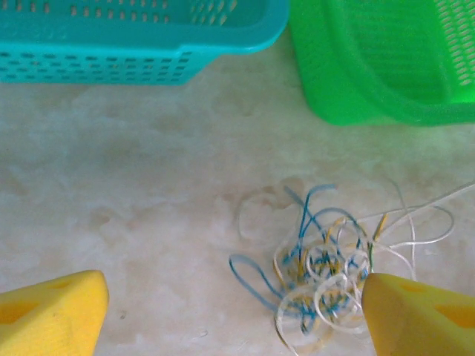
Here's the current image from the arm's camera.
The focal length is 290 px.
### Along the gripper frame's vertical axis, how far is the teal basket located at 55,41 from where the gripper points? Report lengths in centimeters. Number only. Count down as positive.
-7.1

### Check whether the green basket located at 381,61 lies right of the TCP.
yes

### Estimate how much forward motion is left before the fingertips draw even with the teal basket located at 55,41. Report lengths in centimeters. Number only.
6.0

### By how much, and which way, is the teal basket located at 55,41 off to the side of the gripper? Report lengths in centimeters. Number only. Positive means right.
-7.3

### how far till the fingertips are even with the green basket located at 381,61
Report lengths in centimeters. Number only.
27.0

